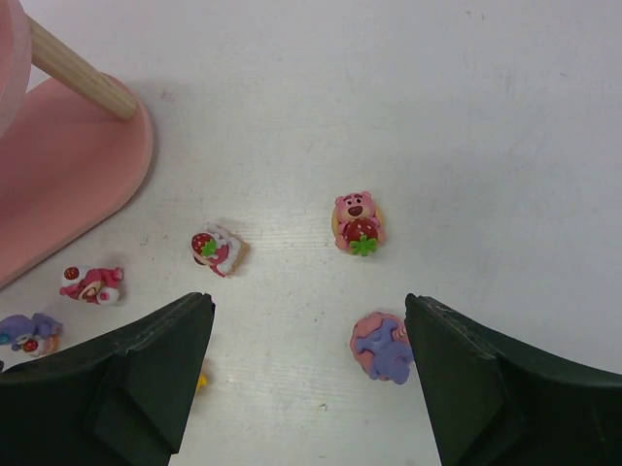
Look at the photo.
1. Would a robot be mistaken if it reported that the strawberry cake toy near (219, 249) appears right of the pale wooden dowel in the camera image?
No.
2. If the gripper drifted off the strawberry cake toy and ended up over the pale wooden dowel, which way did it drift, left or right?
Left.
